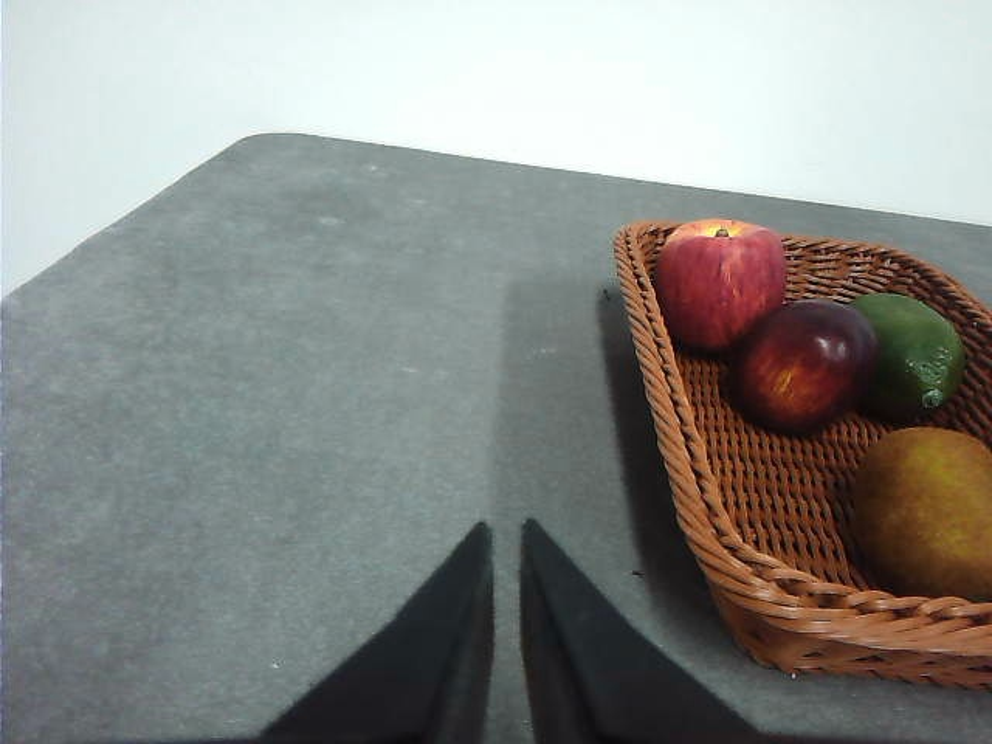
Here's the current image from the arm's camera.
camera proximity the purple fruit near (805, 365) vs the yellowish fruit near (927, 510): The yellowish fruit.
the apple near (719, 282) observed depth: 36.1 cm.
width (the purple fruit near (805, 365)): 6.9 cm.
